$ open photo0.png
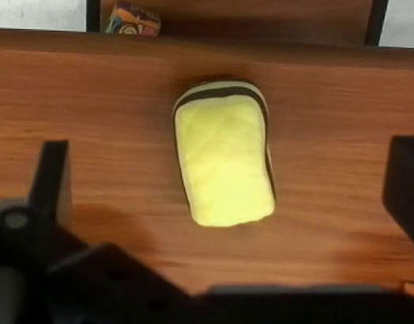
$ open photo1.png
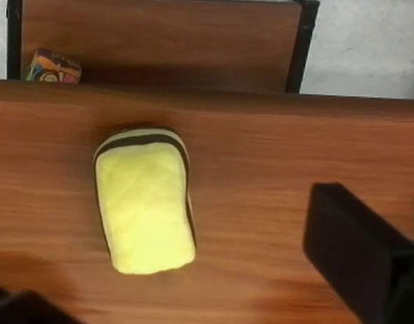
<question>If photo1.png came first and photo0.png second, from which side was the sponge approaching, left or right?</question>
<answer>Left</answer>
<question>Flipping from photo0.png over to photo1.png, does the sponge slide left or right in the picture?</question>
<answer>Left</answer>
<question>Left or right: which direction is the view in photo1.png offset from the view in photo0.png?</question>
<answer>Right</answer>
